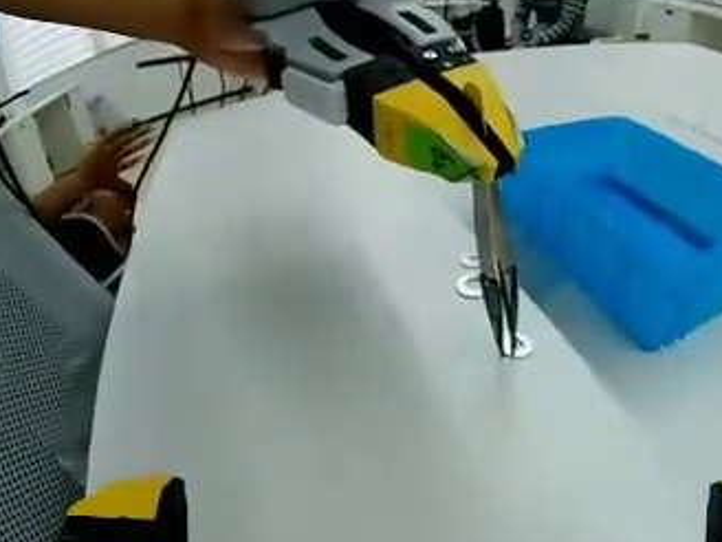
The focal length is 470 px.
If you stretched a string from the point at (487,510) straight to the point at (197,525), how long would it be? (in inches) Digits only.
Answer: 4
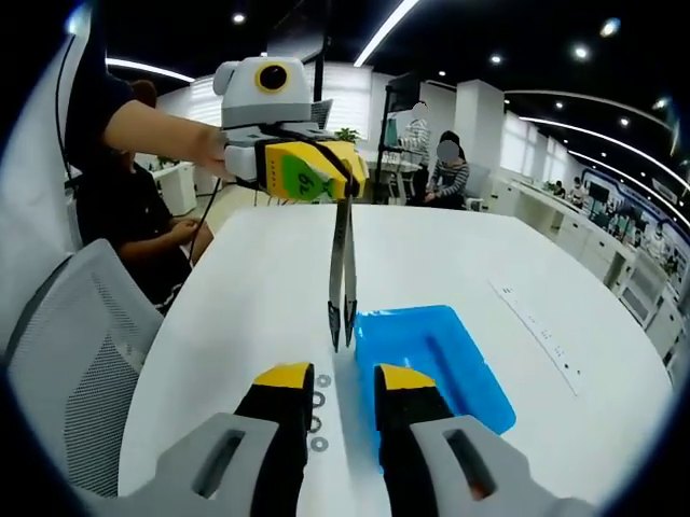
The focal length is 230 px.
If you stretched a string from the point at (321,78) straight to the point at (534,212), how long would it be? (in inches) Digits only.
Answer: 121
